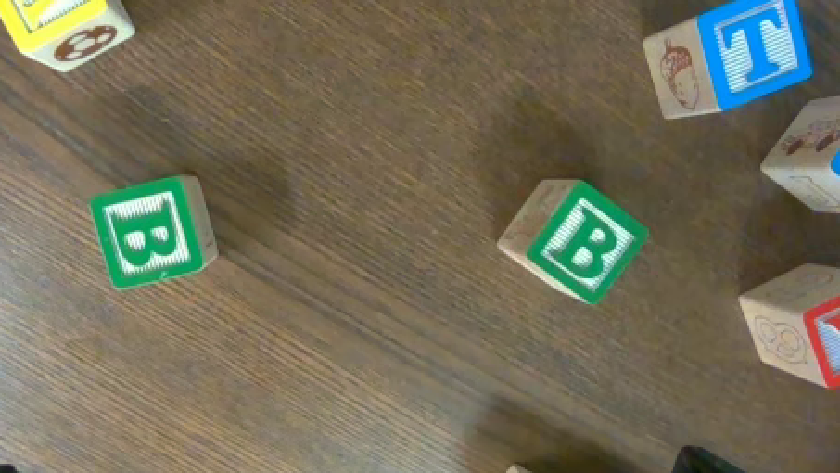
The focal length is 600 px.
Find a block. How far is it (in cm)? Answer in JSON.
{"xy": [729, 56], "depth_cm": 18.4}
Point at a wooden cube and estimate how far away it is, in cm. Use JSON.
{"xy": [820, 312], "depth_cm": 19.9}
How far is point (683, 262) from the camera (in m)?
0.226
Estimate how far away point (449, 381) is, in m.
0.231
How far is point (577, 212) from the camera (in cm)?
19.1
